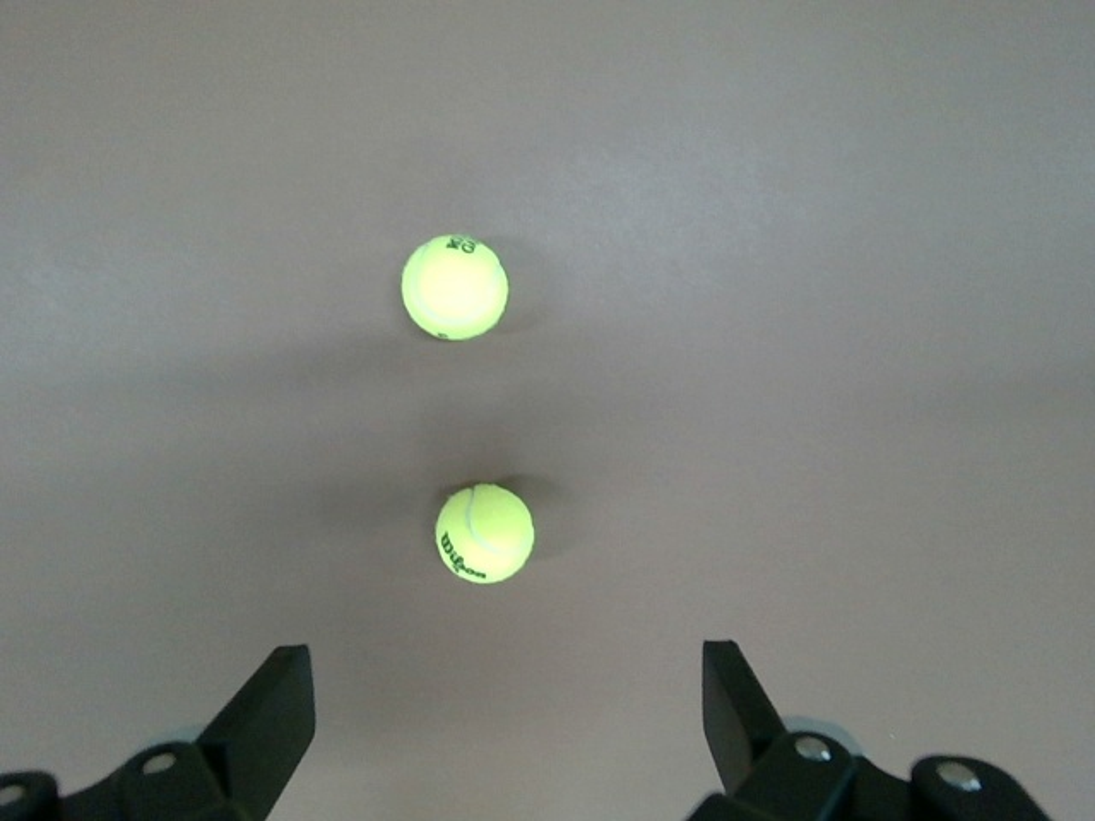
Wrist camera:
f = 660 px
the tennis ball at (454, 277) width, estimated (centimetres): 6
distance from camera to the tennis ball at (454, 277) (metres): 0.40
